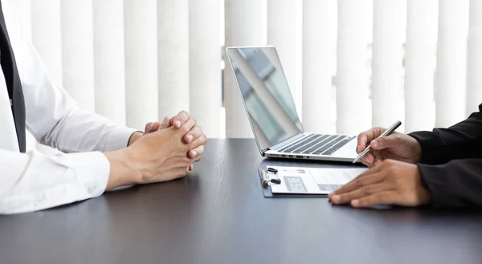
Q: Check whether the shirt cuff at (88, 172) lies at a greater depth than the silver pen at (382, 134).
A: No.
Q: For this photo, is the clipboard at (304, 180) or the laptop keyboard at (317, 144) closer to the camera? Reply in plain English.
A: Checking the clipboard at (304, 180) against the laptop keyboard at (317, 144), the one with less depth is the clipboard.
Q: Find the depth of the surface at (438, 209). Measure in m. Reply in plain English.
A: The depth of the surface at (438, 209) is 1.394 meters.
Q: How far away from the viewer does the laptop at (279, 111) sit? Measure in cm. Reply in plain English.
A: From the viewpoint of this photo, the laptop at (279, 111) is 209.7 centimeters away.
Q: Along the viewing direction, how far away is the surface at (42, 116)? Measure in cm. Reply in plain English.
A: From the viewpoint of this photo, the surface at (42, 116) is 197.2 centimeters away.
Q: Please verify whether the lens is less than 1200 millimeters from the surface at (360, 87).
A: No.
